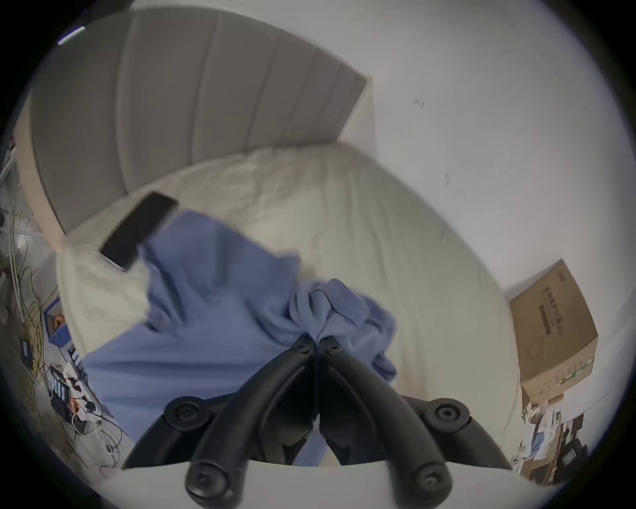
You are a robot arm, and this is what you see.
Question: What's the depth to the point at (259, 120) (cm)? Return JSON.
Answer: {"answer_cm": 40.4}

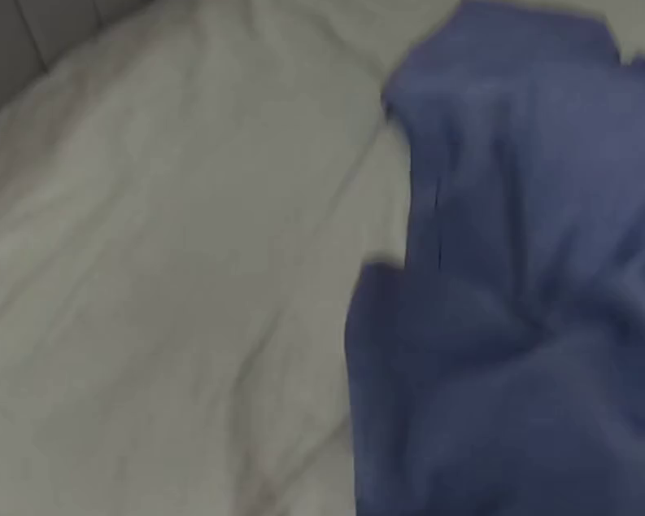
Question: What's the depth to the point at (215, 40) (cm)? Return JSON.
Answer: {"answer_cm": 50.2}

